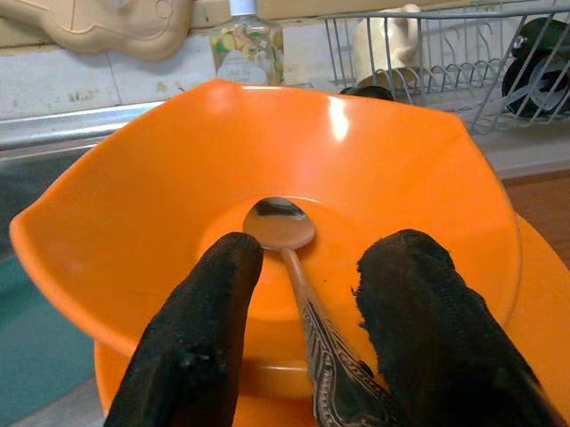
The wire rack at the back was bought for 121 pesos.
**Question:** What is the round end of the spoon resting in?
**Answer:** It is resting in the orange bowl.

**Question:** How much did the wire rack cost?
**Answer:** The wire rack cost 121 pesos.

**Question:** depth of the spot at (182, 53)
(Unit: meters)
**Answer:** 0.494 m

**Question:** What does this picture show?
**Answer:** Two dark gripper fingers reach towards a metal spoon resting in a bright orange bowl, with a bottle and a wire rack in the background.

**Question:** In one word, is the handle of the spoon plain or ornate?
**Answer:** Ornate

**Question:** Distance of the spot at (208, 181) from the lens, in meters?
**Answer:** 0.222 m

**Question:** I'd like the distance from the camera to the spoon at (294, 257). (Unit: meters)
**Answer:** 0.182 m

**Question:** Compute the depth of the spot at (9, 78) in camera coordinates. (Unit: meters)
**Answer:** 0.477 m

